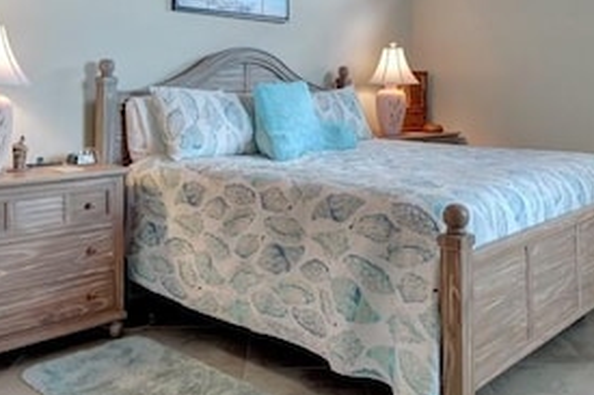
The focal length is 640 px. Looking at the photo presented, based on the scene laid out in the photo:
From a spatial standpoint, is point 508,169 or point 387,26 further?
point 387,26

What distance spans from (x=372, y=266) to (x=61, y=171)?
5.43 ft

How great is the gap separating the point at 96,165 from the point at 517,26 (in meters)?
3.30

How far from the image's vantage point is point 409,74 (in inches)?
191

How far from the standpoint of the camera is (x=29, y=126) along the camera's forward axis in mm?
3300

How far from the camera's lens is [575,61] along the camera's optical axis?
455 centimetres

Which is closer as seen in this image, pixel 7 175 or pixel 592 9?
pixel 7 175

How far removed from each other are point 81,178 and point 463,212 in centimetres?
184

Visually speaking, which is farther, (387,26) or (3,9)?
(387,26)

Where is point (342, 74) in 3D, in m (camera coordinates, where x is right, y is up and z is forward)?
(0.35, 0.94, 4.74)

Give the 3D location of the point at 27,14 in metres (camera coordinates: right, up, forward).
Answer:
(-1.37, 0.94, 3.20)

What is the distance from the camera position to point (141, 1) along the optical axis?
3636mm

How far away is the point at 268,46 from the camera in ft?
14.3

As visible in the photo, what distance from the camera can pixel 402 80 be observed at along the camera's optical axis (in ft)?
15.8

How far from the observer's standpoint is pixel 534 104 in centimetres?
481

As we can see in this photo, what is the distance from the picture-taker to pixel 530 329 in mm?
2575

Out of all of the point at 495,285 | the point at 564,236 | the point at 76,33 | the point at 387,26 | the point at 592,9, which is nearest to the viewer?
the point at 495,285

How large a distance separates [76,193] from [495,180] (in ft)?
6.18

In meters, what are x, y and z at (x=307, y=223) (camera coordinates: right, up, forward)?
(0.05, -0.09, 2.53)

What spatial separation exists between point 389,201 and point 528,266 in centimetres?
66

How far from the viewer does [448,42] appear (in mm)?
5250

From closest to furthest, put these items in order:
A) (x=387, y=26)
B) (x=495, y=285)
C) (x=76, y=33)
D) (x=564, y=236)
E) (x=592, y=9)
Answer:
(x=495, y=285), (x=564, y=236), (x=76, y=33), (x=592, y=9), (x=387, y=26)

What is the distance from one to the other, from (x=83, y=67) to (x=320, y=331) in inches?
77.7
